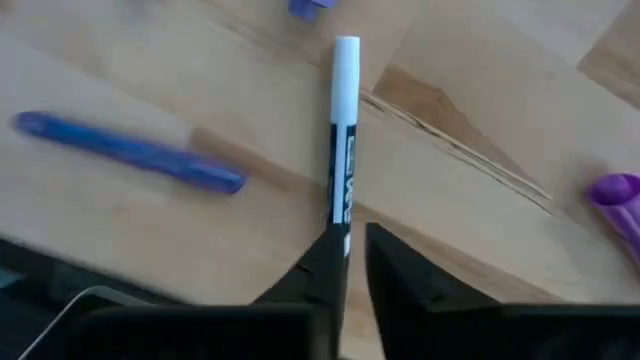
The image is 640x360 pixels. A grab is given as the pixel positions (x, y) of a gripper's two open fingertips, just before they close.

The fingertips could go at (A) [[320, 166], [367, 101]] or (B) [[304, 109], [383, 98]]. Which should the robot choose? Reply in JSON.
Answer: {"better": "B", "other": "slips"}

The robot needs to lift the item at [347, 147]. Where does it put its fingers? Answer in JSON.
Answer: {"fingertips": [[302, 134], [383, 136]]}

